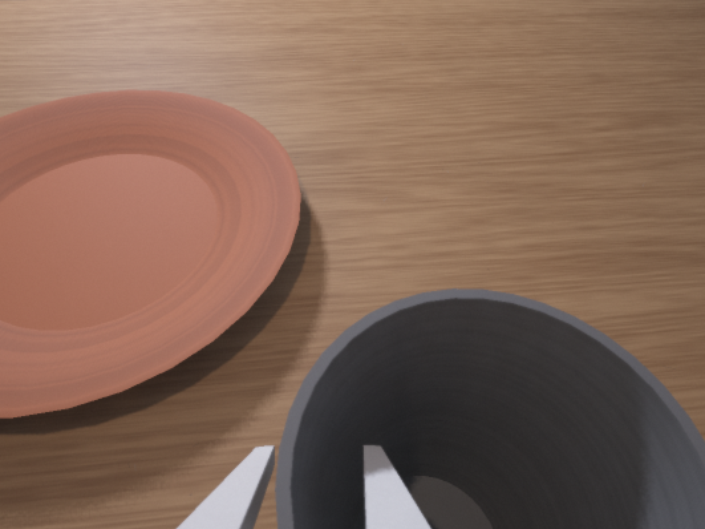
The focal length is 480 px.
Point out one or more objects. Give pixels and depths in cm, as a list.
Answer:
- cup [502, 447]: 16.7 cm
- plate [96, 246]: 27.8 cm

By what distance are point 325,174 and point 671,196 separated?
0.230 m

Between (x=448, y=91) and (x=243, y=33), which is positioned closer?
(x=448, y=91)

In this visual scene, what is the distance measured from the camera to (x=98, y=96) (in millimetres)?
343

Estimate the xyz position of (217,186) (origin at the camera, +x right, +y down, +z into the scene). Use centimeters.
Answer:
(-8.7, -5.0, 30.9)

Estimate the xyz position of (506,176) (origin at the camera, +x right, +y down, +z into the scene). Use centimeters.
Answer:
(10.5, -6.1, 33.0)

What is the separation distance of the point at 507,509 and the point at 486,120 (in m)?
0.281

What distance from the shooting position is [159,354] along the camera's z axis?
220 millimetres

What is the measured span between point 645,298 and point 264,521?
227 millimetres

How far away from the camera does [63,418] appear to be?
220 millimetres

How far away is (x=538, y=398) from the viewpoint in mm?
143

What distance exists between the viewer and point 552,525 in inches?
6.06

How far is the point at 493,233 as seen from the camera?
0.296 meters

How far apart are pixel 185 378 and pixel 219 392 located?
0.019 m

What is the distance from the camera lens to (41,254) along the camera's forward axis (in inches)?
10.75

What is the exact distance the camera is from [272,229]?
271mm

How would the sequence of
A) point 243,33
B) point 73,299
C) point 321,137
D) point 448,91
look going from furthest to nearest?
1. point 243,33
2. point 448,91
3. point 321,137
4. point 73,299

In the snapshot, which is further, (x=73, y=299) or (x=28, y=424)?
(x=73, y=299)
